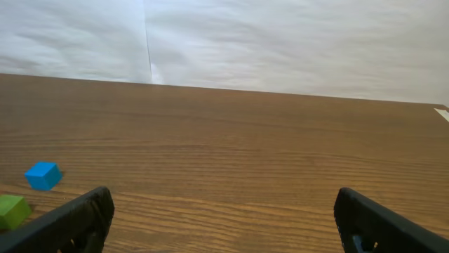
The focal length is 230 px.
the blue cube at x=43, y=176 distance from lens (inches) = 11.9
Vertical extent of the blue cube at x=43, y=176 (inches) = 1.1
